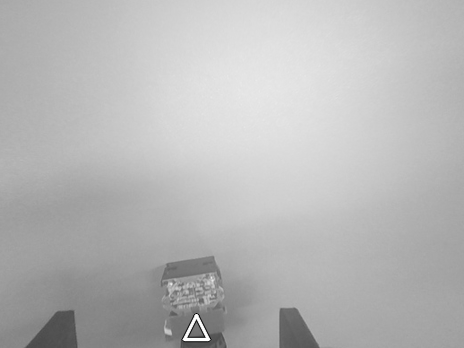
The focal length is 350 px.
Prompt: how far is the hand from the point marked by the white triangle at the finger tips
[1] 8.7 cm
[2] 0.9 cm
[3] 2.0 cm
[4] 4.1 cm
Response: 4

